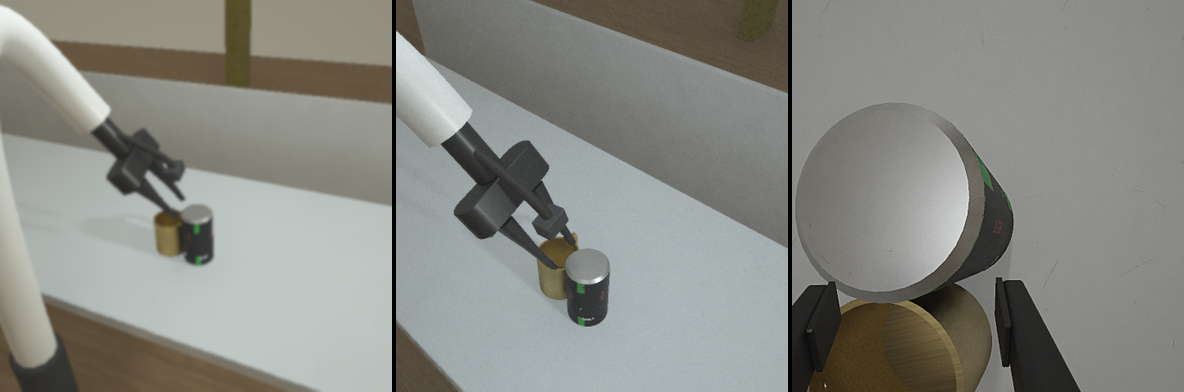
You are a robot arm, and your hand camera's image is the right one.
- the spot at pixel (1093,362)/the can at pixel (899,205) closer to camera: The can at pixel (899,205).
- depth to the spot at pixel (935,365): 22.5 centimetres.
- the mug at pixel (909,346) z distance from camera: 22.9 centimetres.
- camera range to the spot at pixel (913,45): 25.9 centimetres.
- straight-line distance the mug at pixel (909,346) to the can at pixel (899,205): 14.4 centimetres.
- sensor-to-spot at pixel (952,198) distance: 11.5 centimetres.
